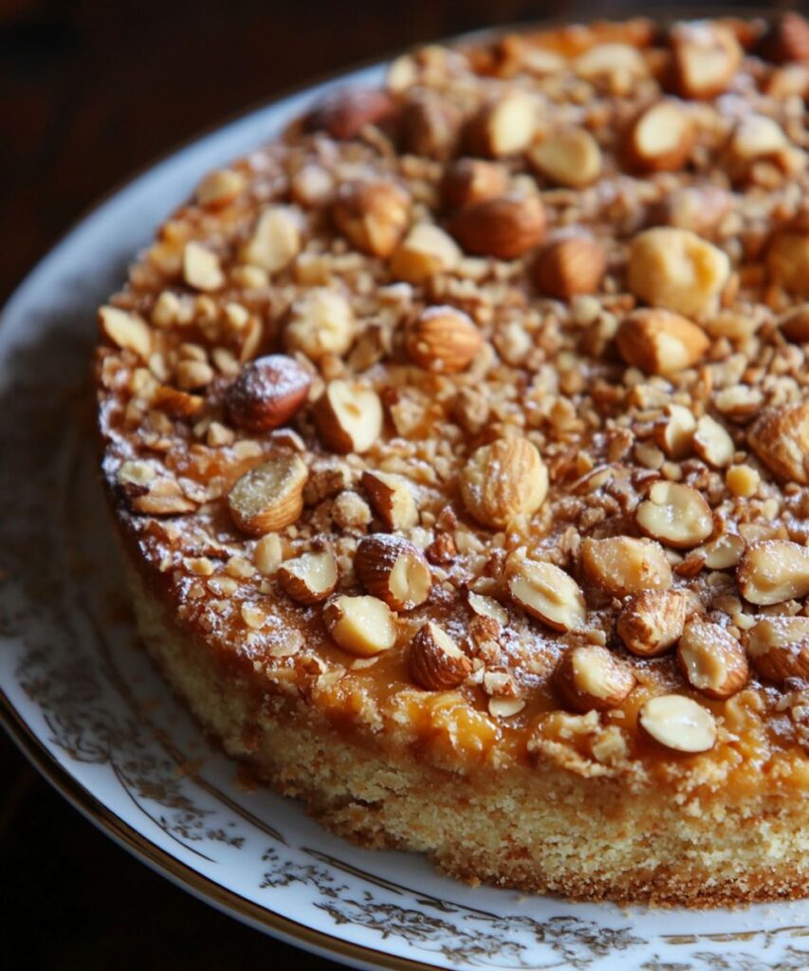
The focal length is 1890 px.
Query: Quick check: how far is the blanched almond seen at [504, 482] from the whole almond seen at [500, 227]? A rough figure will do. Use a full sentence.
Result: The direct distance between the blanched almond seen at [504, 482] and the whole almond seen at [500, 227] works out to 57 mm.
Query: What distance separates the nut piece seen at [677, 271] from the spot at [483, 246]? A rough figure will do. Use a full sentence.
Result: The distance separating the nut piece seen at [677, 271] and the spot at [483, 246] is roughly 35 mm.
Query: How far is the spot at [742, 366] to the spot at [613, 595]? A rough figure will do. Use a full sentence.
Result: The distance from the spot at [742, 366] to the spot at [613, 595] is 53 mm.
Query: I'd like the distance from the camera to the blanched almond seen at [504, 482]. A rough figure will do. Use a full sentence.
Result: The blanched almond seen at [504, 482] appears at a camera distance of 302 mm.
Query: What's the distance from my viewpoint to the whole almond seen at [500, 227]? A rough figure will do. Use a full sentence.
Result: The whole almond seen at [500, 227] sits 336 mm from the camera.
Query: Tell me the distance from the camera to the nut piece seen at [677, 271]. A rough figure will do. Use a full sentence.
Result: The nut piece seen at [677, 271] sits 329 mm from the camera.
Query: Along the viewing direction, how far away is the spot at [742, 366]? A rough figure will do. Use a full sentence.
Result: From where the picture was taken, the spot at [742, 366] is about 320 mm away.
Query: Let me know the depth of the spot at [766, 630]. A rough figure will do. Use a full sentence.
Result: The scene depth at the spot at [766, 630] is 285 mm.
